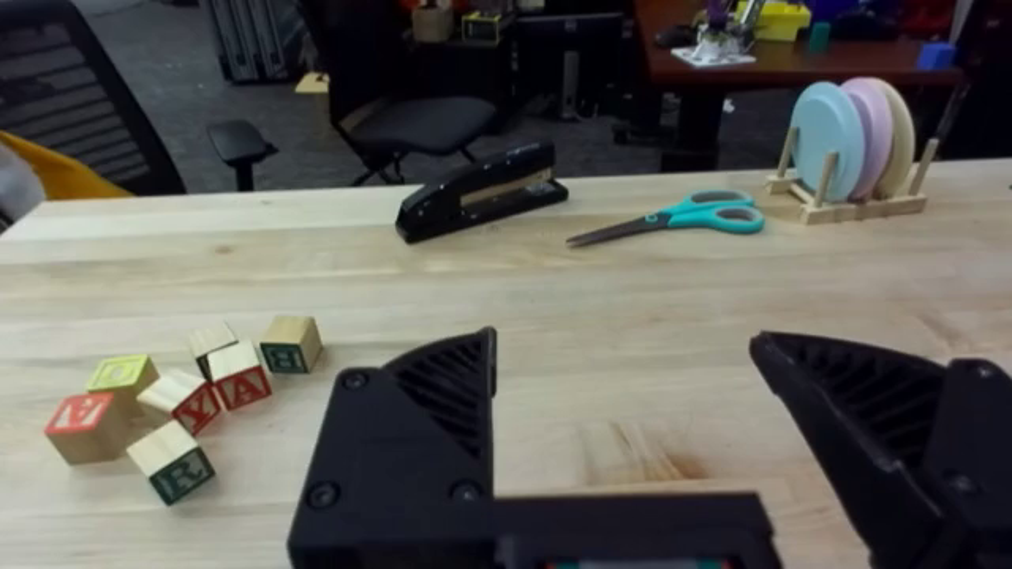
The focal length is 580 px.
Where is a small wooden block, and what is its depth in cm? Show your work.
Location: (166, 455)
Edges: (151, 432), (192, 491)
Span in the image = sqrt((192 - 151)^2 + (491 - 432)^2) = 72 px
Real span ≈ 4.0 cm
Depth = focal length * real span / span in the image = 580 * 4.0 / 72 = 32.2 cm
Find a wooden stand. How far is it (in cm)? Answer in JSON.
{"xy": [819, 212], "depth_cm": 52.5}
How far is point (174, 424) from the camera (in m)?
0.331
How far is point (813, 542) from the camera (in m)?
0.296
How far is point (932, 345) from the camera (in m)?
0.402
